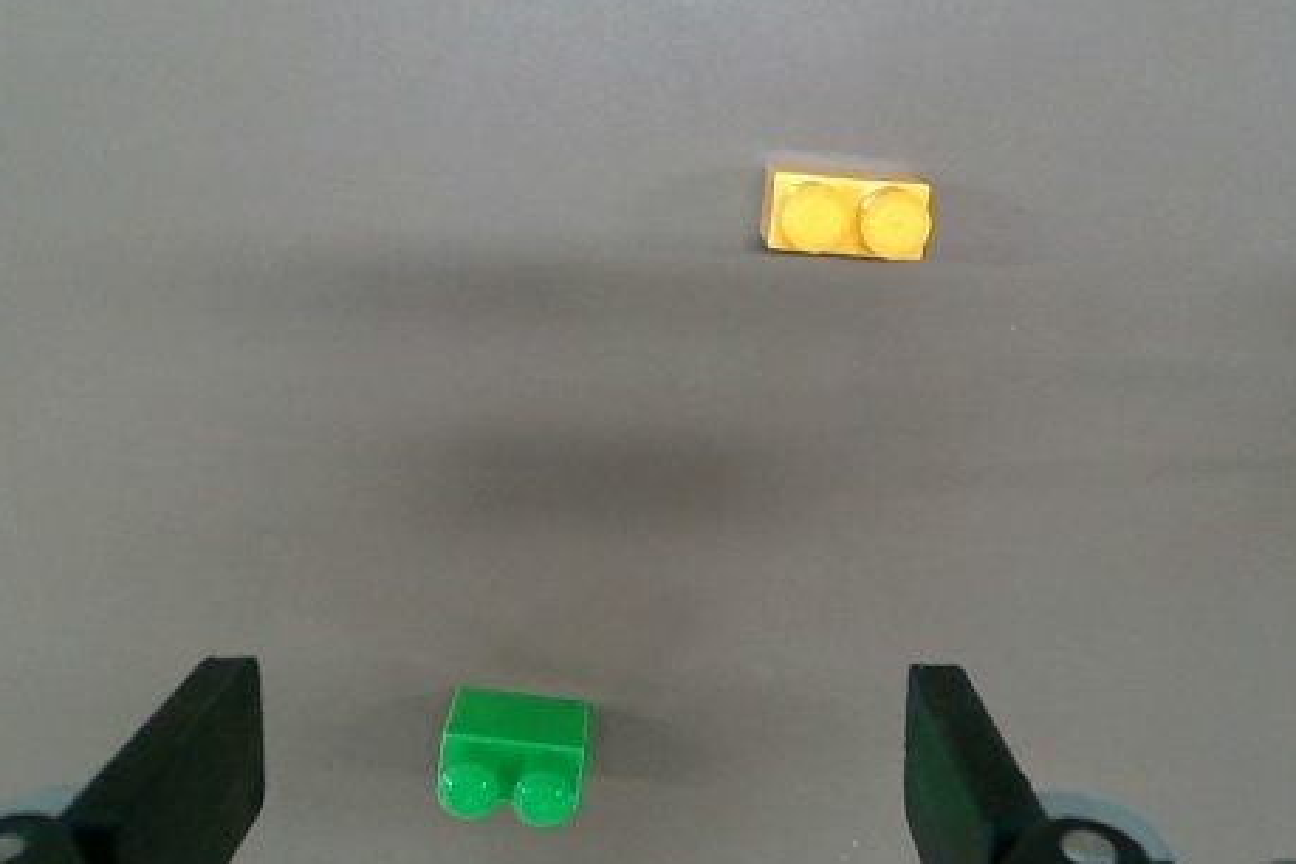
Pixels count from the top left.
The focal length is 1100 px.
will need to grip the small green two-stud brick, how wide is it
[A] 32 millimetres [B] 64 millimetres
[B] 64 millimetres
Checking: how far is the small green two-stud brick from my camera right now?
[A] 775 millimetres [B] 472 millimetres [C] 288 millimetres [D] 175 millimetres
[B] 472 millimetres
